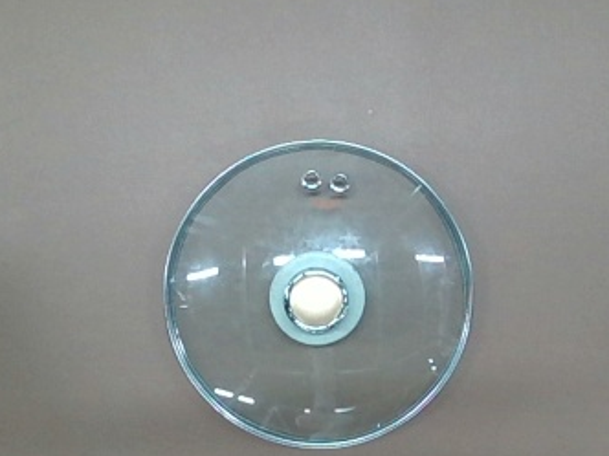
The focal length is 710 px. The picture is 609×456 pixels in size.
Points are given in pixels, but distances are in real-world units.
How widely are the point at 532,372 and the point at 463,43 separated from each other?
10.20 inches

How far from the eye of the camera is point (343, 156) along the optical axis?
1.813 ft

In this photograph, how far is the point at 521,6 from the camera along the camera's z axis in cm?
55.5

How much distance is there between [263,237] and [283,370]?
105 millimetres

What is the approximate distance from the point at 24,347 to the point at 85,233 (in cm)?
10.3

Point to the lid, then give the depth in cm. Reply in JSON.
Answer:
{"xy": [241, 293], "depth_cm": 55.0}

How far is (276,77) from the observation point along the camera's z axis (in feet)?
1.83

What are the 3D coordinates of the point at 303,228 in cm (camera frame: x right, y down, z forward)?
(-0.1, 0.1, 55.1)

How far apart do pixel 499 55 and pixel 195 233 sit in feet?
0.88

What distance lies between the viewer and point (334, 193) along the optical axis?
1.809ft

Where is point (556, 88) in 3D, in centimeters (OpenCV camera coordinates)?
(19.2, -10.5, 55.2)

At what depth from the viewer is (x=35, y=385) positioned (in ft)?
1.83

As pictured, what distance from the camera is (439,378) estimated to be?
54.3 cm

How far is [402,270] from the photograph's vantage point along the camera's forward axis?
1.796 feet

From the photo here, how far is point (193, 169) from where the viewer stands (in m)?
0.56
